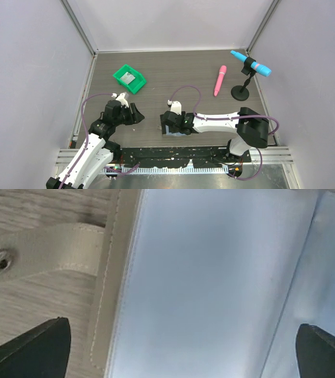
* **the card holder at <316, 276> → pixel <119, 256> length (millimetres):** 77
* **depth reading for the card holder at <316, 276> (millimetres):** 150
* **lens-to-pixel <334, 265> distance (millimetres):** 147
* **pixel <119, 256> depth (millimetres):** 172
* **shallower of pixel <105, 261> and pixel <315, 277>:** pixel <315, 277>
